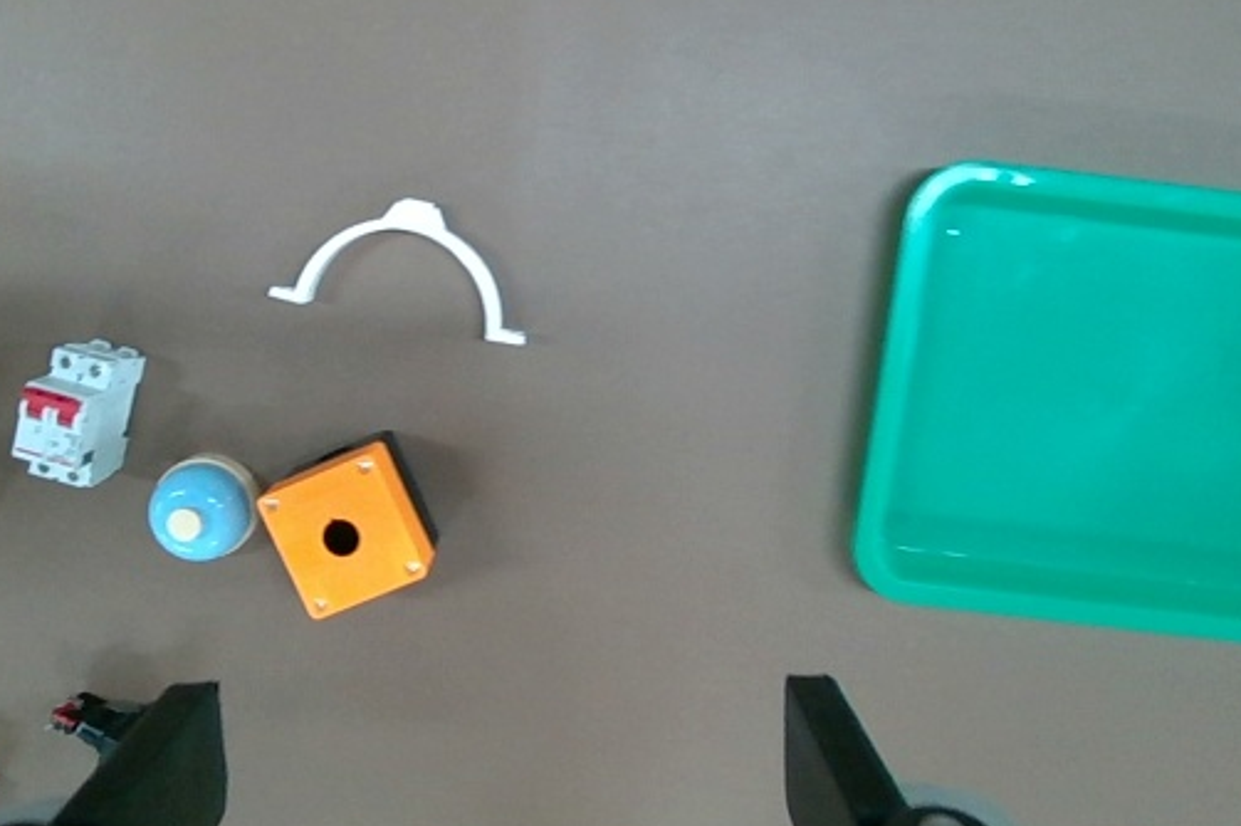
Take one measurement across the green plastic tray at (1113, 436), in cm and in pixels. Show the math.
Physical size ≈ 26.0 cm
Edges: (1099, 621), (1149, 184)
Size in pixels = √((1149 − 1099)² + (621 − 184)²) = 440 px
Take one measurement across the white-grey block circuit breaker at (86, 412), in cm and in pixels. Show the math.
Physical size ≈ 6.3 cm
Edges: (20, 398), (126, 421)
Size in pixels = √((126 − 20)² + (421 − 398)²) = 108 px
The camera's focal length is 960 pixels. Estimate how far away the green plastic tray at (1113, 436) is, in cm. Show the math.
Distance from the camera = focal length × physical size ÷ size in pixels = 960 × 26.0 ÷ 440 = 56.7 cm
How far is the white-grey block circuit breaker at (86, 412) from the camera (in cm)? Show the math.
Distance from the camera = focal length × physical size ÷ size in pixels = 960 × 6.3 ÷ 108 = 56.0 cm
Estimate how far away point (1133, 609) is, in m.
0.572
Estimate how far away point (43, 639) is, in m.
0.616
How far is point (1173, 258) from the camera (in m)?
0.569
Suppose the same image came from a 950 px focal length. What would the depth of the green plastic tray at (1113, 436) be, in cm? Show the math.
Distance from the camera = focal length × physical size ÷ size in pixels = 950 × 26.0 ÷ 440 = 56.1 cm
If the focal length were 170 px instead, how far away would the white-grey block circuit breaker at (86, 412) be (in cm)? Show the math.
Distance from the camera = focal length × physical size ÷ size in pixels = 170 × 6.3 ÷ 108 = 9.9 cm
